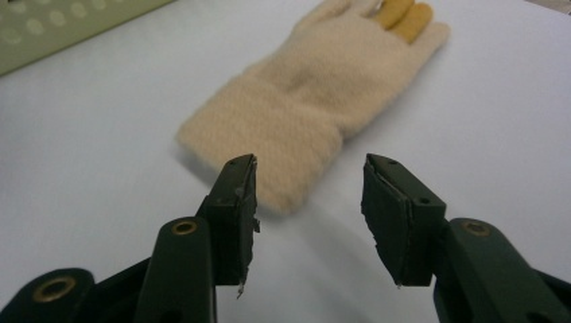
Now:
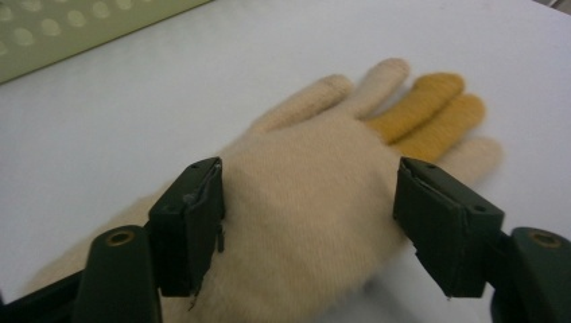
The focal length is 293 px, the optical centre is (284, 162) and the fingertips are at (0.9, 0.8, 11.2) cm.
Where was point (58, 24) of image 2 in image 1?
[63, 15]
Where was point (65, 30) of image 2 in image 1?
[69, 20]
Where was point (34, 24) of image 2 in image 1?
[43, 15]
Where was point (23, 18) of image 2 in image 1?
[34, 10]
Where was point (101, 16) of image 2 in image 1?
[98, 9]
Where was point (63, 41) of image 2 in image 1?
[67, 30]
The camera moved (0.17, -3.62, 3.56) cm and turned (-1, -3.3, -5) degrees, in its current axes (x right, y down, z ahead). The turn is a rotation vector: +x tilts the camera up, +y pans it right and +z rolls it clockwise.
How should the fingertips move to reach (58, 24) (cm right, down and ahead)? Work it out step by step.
Match in image 1: (63, 15)
Lens distortion: small
With the camera's turn undone = (63, 15) rotated by (1, 3.3, 5) degrees = (100, -3)
Disparity in x = 100 - 58 = 42 px
Pixels from centre = 100 - 284 = -184 px
Depth = (focal length * move right - pixels from centre * move ahead) / disparity = (293 * 0.17 - (-184) * 3.56) / 42 = (49.81 - (-655.04)) / 42 = 704.85 / 42 = 16.8 cm
Right of the camera: about -13.1 cm
Down from the camera: about -8.0 cm
From the fingertips = (right, down, depth) - fingertips = (-13.1, -8.0, 16.8) - (0.9, 0.8, 11.2) = (-14.0, -8.8, 5.6) cm
Between the fingers? no
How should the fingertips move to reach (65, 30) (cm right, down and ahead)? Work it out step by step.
Match in image 1: (69, 20)
Lens distortion: small
With the camera's turn undone = (69, 20) rotated by (1, 3.3, 5) degrees = (105, 2)
Disparity in x = 105 - 65 = 40 px
Pixels from centre = 105 - 284 = -179 px
Depth = (focal length * move right - pixels from centre * move ahead) / disparity = (293 * 0.17 - (-179) * 3.56) / 40 = (49.81 - (-637.24)) / 40 = 687.05 / 40 = 17.2 cm
Right of the camera: about -13.0 cm
Down from the camera: about -7.8 cm
From the fingertips = (right, down, depth) - fingertips = (-13.0, -7.8, 17.2) - (0.9, 0.8, 11.2) = (-13.9, -8.6, 6.0) cm
Between the fingers? no
